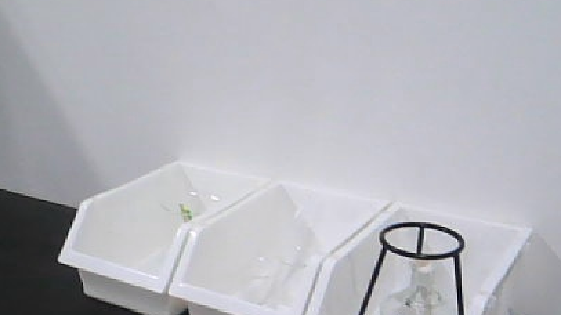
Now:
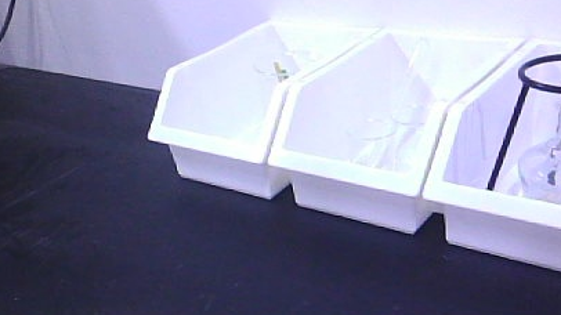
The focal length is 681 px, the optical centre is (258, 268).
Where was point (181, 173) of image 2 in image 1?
[87, 292]
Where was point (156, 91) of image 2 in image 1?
[69, 211]
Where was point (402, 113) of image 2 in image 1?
[290, 251]
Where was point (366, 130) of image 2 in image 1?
[258, 265]
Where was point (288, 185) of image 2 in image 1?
[185, 311]
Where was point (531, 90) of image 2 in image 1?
[388, 252]
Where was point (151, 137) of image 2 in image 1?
[61, 260]
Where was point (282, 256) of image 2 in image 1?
out of view
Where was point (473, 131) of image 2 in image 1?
[343, 280]
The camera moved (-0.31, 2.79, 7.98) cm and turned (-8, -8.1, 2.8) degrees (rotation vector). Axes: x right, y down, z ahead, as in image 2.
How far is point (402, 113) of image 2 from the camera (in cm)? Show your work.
Same point in image 1: (290, 251)
Lens distortion: small
With the camera's turn undone = (290, 251) rotated by (8, 8.1, -2.8) degrees = (386, 150)
Shift in y = 150 - 113 = 37 px
Pixels from centre = 150 - 268 = -118 px
Depth = (focal length × move down - pixels from centre × move ahead) / shift = (681 × 2.79 - (-118) × 7.98) / 37 = (1899.99 - (-941.64)) / 37 = 2841.63 / 37 = 76.8 cm
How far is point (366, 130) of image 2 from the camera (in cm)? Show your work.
Same point in image 1: (258, 265)
Lens distortion: small
With the camera's turn undone = (258, 265) rotated by (8, 8.1, -2.8) degrees = (353, 166)
Shift in y = 166 - 130 = 36 px
Pixels from centre = 166 - 268 = -102 px
Depth = (focal length × move down - pixels from centre × move ahead) / shift = (681 × 2.79 - (-102) × 7.98) / 36 = (1899.99 - (-813.96)) / 36 = 2713.95 / 36 = 75.4 cm
